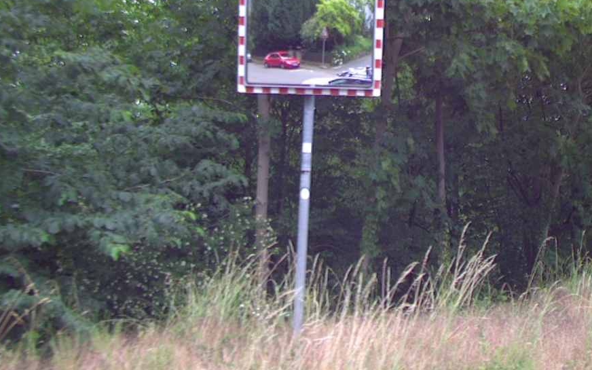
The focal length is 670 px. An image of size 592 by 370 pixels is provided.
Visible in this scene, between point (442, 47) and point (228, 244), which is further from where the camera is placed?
point (228, 244)

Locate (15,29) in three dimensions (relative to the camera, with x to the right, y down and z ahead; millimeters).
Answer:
(-2221, -1193, 5531)

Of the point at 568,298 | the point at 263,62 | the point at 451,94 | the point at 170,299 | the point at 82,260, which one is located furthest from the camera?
the point at 451,94

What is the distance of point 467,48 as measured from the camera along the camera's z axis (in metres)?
7.24

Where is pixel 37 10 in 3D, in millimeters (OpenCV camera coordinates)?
(-1950, -1265, 5236)

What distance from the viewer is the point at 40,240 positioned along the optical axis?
18.2ft

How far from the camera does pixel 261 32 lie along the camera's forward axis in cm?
536

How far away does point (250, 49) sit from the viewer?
209 inches

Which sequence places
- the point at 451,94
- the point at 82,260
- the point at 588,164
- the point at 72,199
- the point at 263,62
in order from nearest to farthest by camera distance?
the point at 263,62
the point at 72,199
the point at 82,260
the point at 451,94
the point at 588,164

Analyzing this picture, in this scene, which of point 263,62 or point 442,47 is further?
point 442,47

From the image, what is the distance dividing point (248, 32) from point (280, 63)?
0.32 m

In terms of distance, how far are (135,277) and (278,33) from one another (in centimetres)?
425

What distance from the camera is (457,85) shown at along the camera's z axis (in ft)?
28.9

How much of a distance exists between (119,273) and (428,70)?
4.74m

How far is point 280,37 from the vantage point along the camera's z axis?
5217mm

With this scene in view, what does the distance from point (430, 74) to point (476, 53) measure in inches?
70.2

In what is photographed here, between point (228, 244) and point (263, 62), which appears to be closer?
point (263, 62)

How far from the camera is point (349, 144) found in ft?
37.1

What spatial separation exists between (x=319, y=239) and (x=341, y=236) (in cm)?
59

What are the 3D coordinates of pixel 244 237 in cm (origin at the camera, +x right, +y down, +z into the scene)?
(-66, 68, 896)

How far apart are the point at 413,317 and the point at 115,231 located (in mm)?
12091

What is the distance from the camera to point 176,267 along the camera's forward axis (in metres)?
8.73

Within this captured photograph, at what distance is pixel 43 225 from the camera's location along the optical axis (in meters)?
5.76
